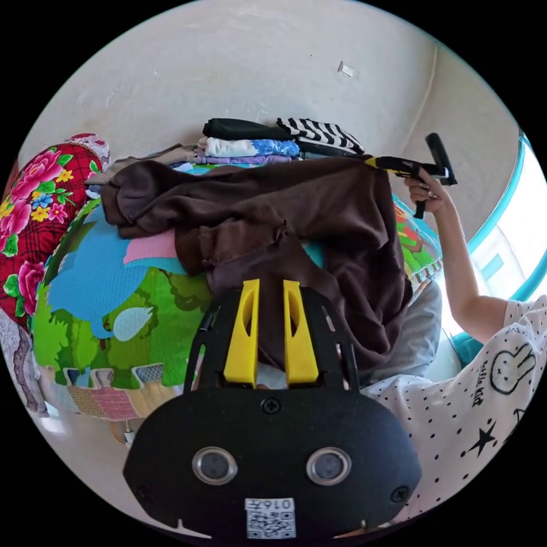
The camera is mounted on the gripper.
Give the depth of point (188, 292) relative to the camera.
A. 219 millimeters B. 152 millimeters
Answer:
A
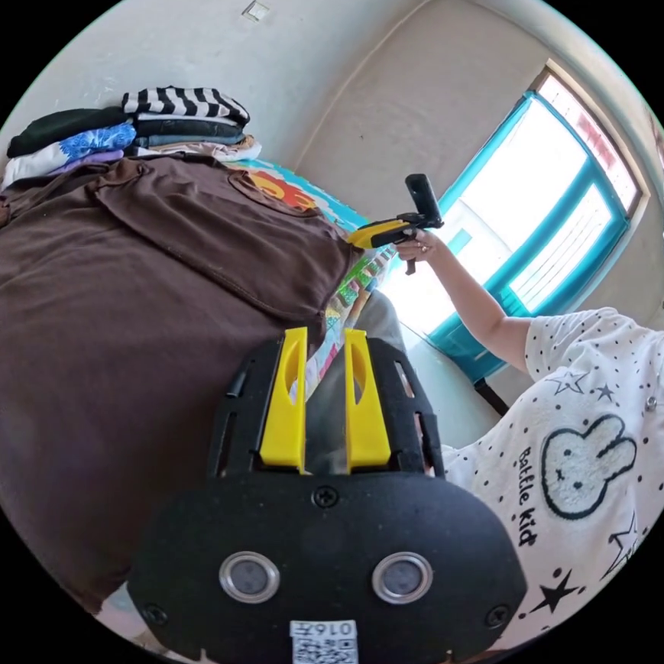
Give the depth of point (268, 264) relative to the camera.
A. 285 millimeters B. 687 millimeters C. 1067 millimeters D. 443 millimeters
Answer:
A
